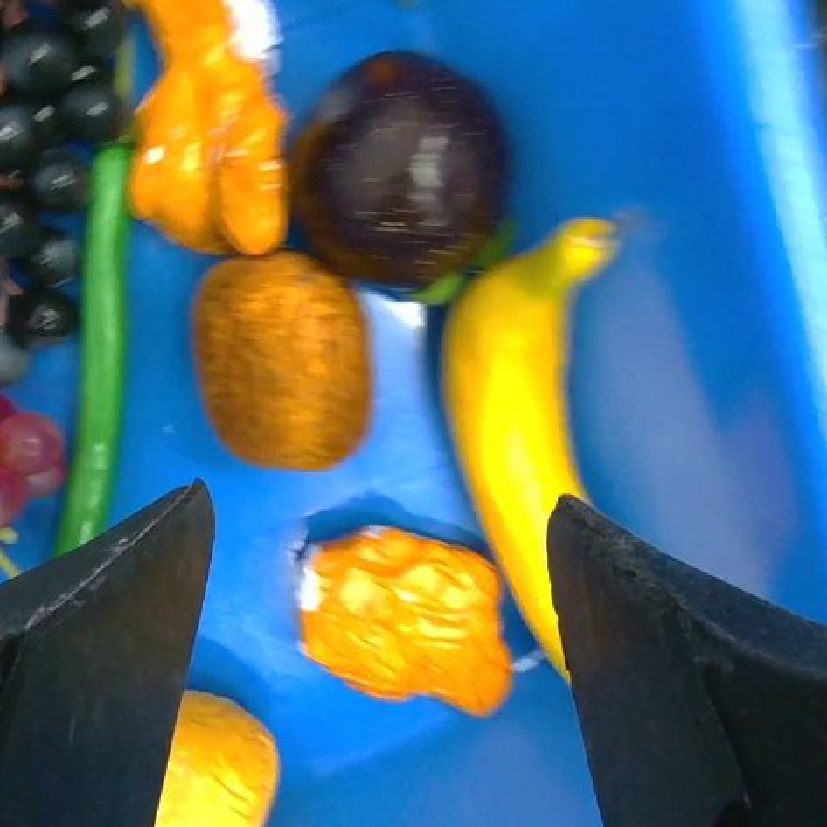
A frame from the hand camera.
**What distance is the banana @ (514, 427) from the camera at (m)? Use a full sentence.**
The estimated depth of the banana @ (514, 427) from the camera is 0.224m.

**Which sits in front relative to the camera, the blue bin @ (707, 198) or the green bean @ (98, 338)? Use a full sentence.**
Of the blue bin @ (707, 198) and the green bean @ (98, 338), nearest the camera position is the blue bin.

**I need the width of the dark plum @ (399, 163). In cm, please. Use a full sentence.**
A gripper closing on the dark plum @ (399, 163) needs an opening of about 5.7cm.

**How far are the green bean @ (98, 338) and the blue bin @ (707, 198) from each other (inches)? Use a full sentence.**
Measured in 3D, the distance from the green bean @ (98, 338) to the blue bin @ (707, 198) is 6.6in.

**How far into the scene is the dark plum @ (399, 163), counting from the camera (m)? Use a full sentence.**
Measured from the camera, the dark plum @ (399, 163) is 0.186m away.

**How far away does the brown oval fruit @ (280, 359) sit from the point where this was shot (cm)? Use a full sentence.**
Seen from the camera, the brown oval fruit @ (280, 359) lies at a depth of 20.6cm.

